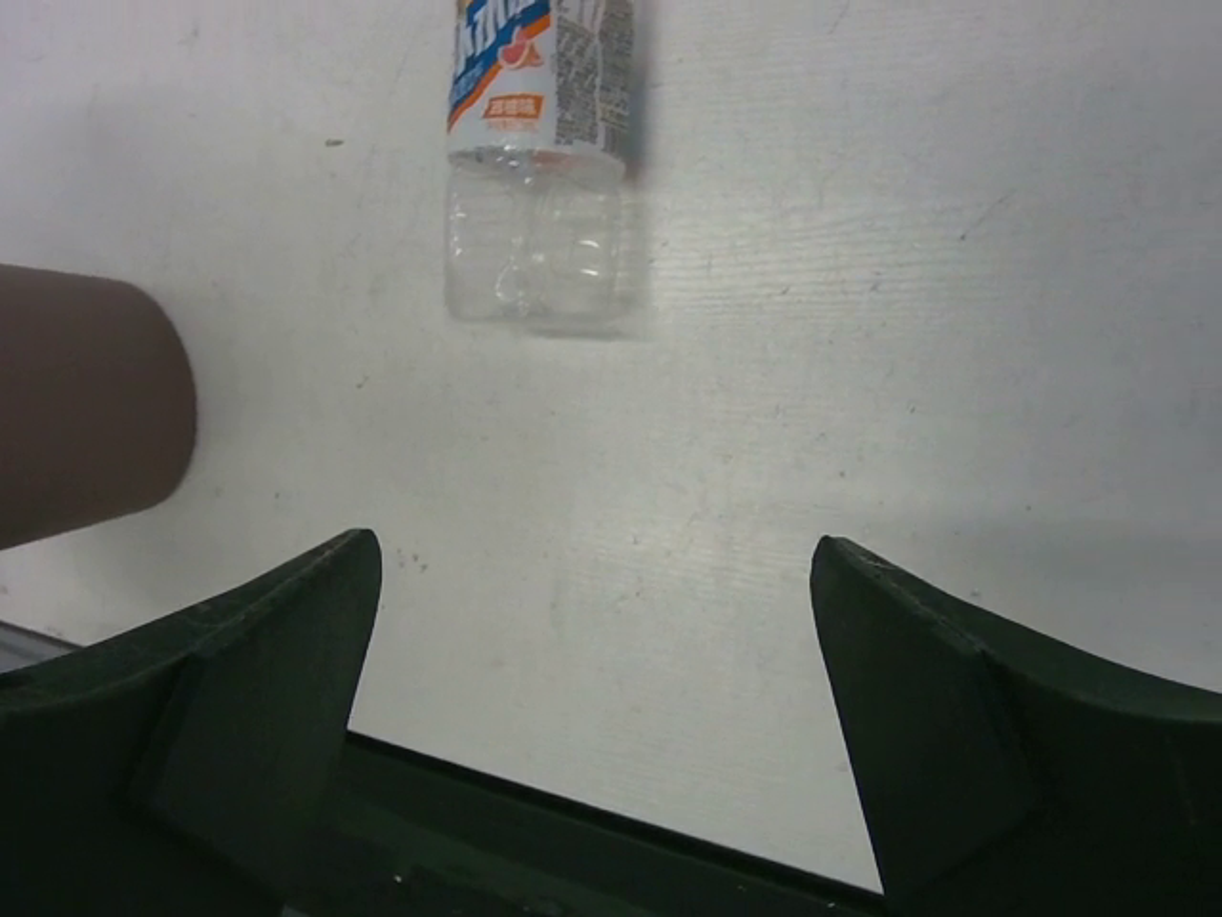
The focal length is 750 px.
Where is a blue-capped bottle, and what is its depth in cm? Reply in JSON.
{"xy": [541, 90], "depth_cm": 28.9}
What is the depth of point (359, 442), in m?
0.43
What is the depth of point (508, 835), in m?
0.42
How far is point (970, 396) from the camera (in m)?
0.30
